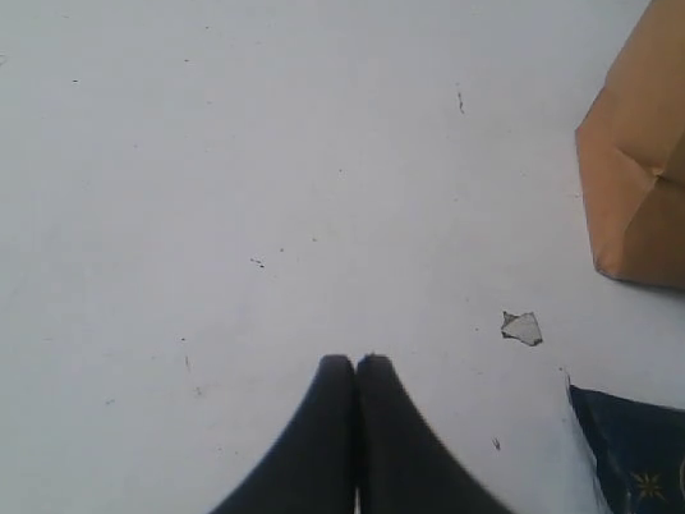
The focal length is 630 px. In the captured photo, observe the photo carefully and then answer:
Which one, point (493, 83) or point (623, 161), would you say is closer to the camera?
point (623, 161)

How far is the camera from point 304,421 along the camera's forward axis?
0.302ft

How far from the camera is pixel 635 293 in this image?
35.3 centimetres

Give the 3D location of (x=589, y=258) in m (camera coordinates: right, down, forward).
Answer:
(0.144, 0.001, 0.368)

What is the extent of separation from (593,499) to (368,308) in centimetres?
12.9

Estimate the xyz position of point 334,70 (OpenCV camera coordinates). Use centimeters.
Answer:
(-0.6, -14.5, 48.4)

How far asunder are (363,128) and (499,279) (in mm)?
152

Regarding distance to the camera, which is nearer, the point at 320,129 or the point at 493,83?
the point at 320,129

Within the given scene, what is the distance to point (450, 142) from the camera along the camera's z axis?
1.428ft

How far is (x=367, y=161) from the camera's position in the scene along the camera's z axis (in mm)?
409

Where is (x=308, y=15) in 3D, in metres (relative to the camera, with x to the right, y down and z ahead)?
(-0.030, -0.211, 0.547)

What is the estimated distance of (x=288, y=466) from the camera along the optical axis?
0.263 feet

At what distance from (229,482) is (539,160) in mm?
300

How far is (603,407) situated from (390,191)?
17.7 centimetres

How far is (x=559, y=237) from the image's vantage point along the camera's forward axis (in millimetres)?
379

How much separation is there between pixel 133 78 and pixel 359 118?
16.3 cm

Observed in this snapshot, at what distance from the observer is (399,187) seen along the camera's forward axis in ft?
1.295

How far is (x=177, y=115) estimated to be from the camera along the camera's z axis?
420 mm

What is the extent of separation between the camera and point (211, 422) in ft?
0.878

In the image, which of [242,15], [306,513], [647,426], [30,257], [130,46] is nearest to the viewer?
[306,513]

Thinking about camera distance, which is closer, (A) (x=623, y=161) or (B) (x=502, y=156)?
(A) (x=623, y=161)

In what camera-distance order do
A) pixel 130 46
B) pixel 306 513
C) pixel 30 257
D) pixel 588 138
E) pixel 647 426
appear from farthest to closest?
pixel 130 46 > pixel 588 138 > pixel 30 257 > pixel 647 426 > pixel 306 513

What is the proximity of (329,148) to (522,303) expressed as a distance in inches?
6.37
